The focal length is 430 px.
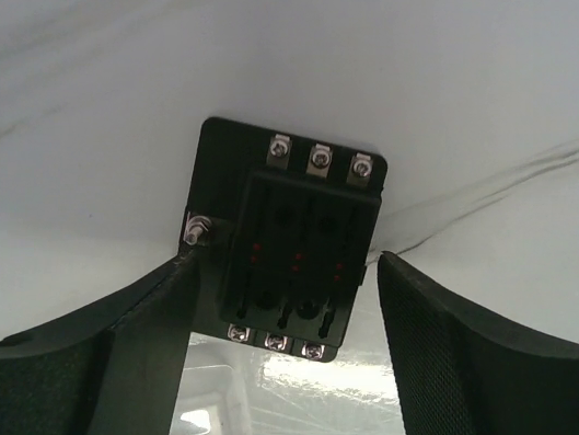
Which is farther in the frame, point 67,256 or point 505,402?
point 67,256

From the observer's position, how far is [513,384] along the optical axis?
64 millimetres

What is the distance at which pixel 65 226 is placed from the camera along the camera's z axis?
0.17 meters

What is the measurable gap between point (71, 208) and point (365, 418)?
149mm

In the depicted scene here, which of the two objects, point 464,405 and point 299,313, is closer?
point 464,405

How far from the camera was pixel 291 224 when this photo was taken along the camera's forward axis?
0.497ft

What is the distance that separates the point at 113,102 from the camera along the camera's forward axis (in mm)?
163

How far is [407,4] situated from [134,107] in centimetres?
10.8

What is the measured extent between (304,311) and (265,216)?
3.8 cm

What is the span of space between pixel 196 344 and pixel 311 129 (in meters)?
0.10

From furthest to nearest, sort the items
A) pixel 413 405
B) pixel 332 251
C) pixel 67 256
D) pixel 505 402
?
1. pixel 67 256
2. pixel 332 251
3. pixel 413 405
4. pixel 505 402

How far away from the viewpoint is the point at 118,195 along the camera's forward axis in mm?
169

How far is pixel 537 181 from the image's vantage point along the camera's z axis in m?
0.16

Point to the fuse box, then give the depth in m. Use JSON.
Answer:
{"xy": [293, 198], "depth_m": 0.150}

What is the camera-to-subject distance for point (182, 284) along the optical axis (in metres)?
0.13

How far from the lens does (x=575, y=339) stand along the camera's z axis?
172 millimetres

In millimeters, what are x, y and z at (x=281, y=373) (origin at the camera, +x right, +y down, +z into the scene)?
(-3, 65, 180)

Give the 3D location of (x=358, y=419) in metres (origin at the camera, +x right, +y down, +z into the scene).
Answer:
(0.029, 0.085, 0.183)
